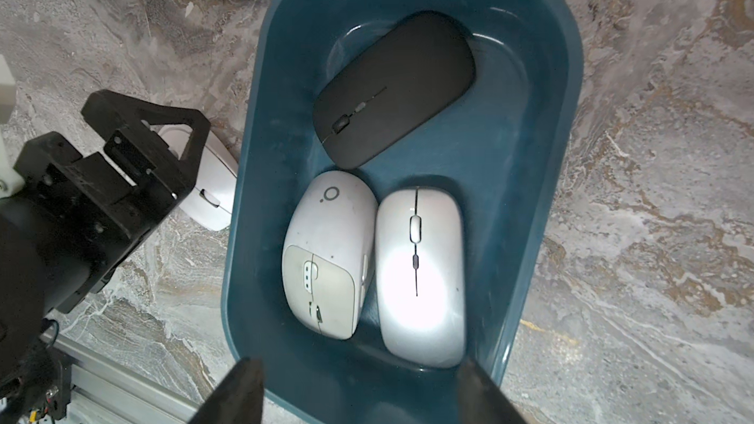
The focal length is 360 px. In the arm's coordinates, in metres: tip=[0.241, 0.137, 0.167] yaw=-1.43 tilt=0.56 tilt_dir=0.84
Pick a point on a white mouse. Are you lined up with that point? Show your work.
White mouse: pixel (328, 243)
Spot straight below the gripper: (444, 248)
Error right in the picture ≈ -0.072 m
Error up in the picture ≈ 0.000 m
Picture right, in the arm's axes = (cos(yaw), sin(yaw)) = (cos(-1.43), sin(-1.43)) = (0.140, -0.990)
Picture up, in the arm's axes = (-sin(yaw), cos(yaw)) = (0.990, 0.140)
Move = error right × picture right + error up × picture up = -0.072 × (0.140, -0.990) + 0.000 × (0.990, 0.140) = (-0.010, 0.071) m
Goal = tip + move = (0.241, 0.137) + (-0.010, 0.071) = (0.231, 0.208) m
Length of the move = √((-0.010)² + 0.071²) = 0.072 m
Lined up (within 0.02 m)? 0.072 ≥ 0.02, so no
